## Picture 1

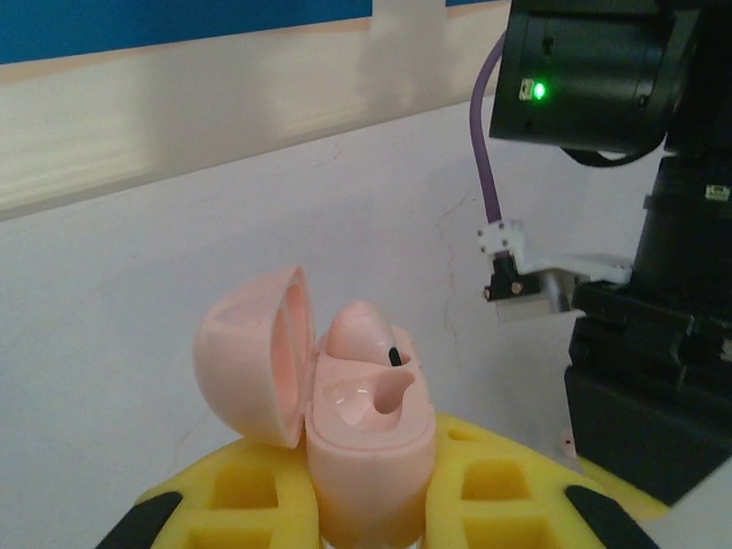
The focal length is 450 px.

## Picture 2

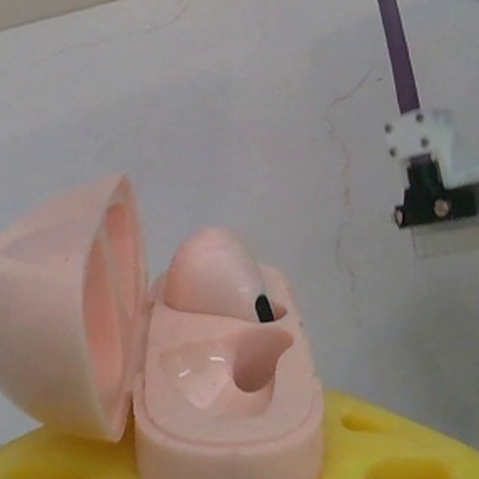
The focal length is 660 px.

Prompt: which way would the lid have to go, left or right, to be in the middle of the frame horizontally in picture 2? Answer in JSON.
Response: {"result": "right"}

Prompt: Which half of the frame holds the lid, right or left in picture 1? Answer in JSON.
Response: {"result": "left"}

